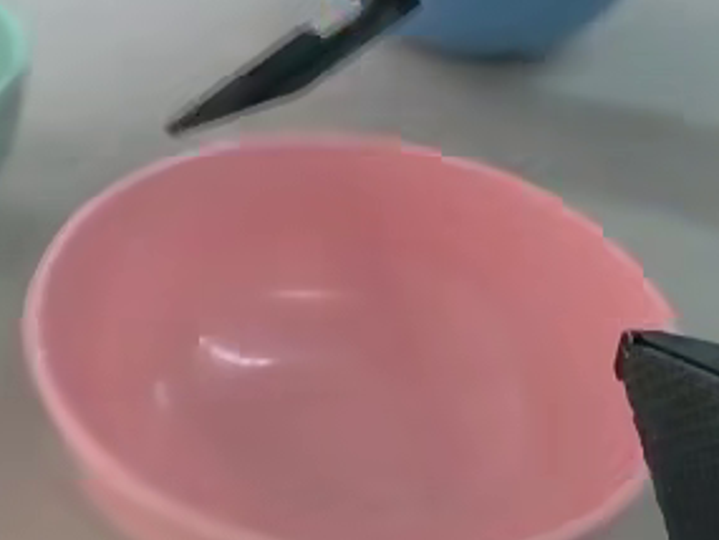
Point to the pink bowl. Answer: (x=341, y=405)
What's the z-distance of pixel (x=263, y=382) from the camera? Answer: 272 mm
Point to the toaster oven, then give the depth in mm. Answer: no toaster oven in view
